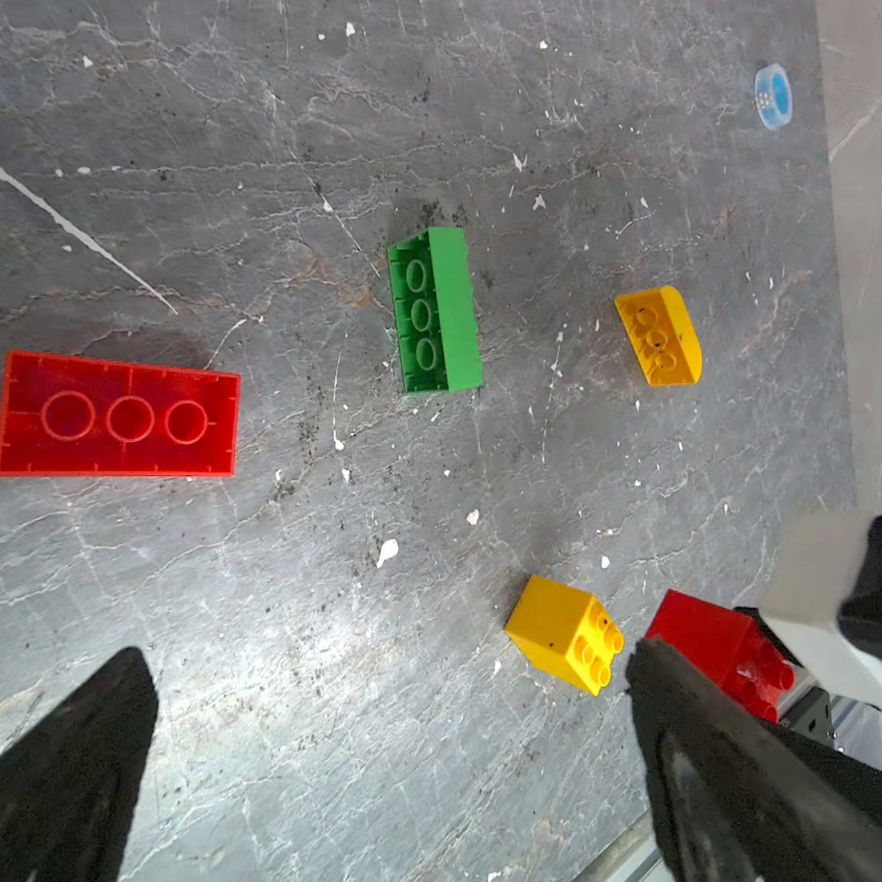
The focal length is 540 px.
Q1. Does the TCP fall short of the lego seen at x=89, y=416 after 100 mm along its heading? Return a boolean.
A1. false

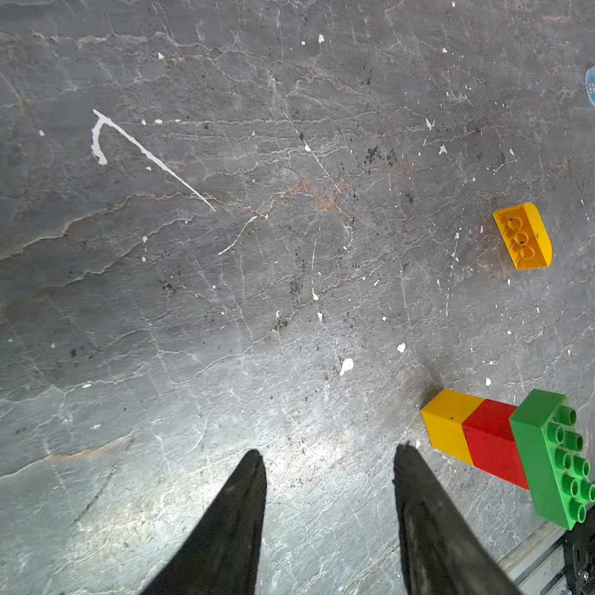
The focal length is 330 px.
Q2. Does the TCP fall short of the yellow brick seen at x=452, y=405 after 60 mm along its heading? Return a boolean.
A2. true

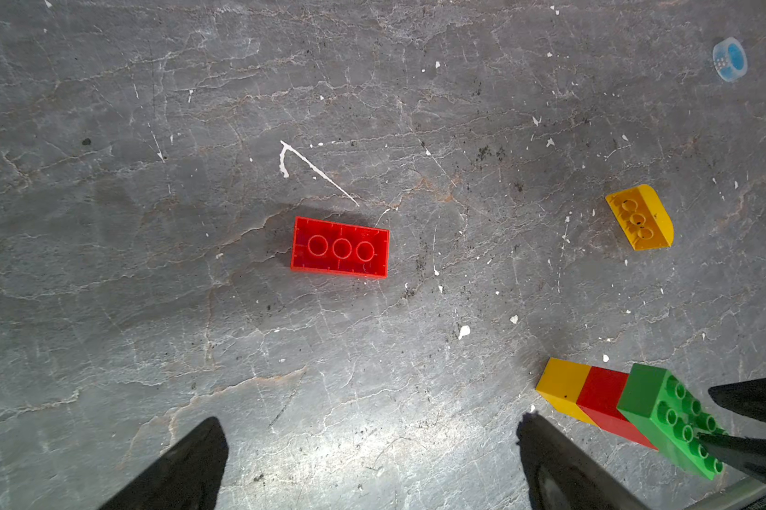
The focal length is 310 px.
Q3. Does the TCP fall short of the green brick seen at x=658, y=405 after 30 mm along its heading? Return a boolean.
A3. true

